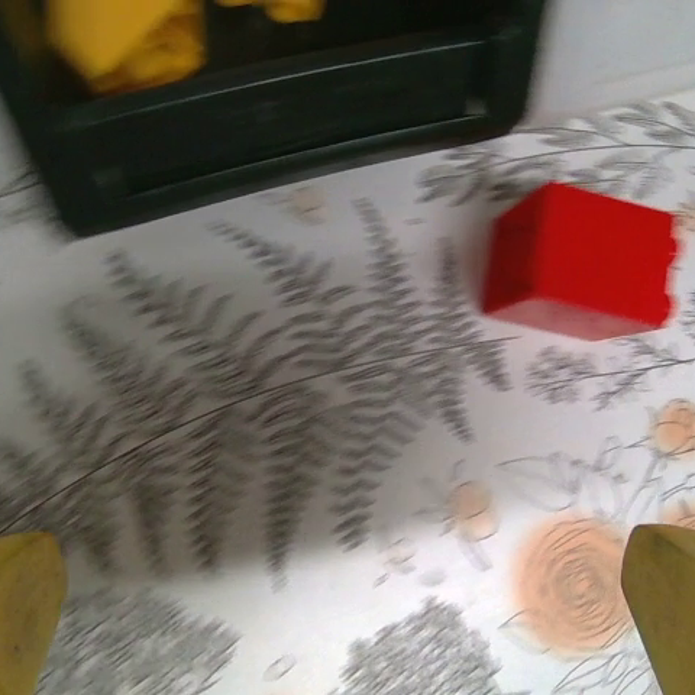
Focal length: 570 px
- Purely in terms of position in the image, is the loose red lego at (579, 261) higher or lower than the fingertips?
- In the image, the loose red lego at (579, 261) appears higher than the fingertips.
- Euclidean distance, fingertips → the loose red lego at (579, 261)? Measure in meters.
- 0.097 meters.
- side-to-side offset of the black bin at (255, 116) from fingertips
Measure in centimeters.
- About 1.9 centimeters left, I think.
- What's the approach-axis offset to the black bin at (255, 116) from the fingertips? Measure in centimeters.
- Estimated 6.6 centimeters.
